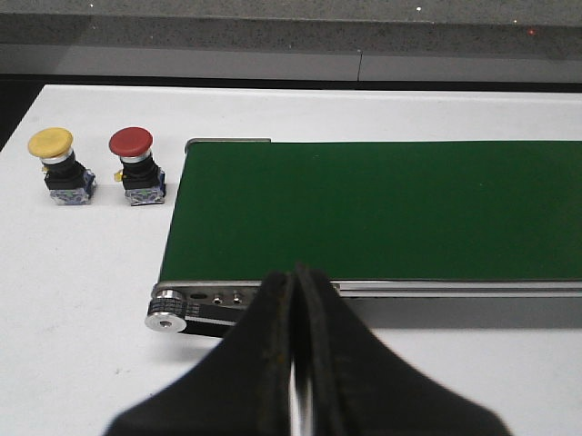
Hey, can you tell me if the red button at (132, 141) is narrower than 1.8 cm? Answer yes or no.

No.

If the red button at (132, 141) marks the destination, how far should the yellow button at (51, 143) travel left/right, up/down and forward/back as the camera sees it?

Right: 7.1 cm; up: 0.2 cm; forward: 0.4 cm.

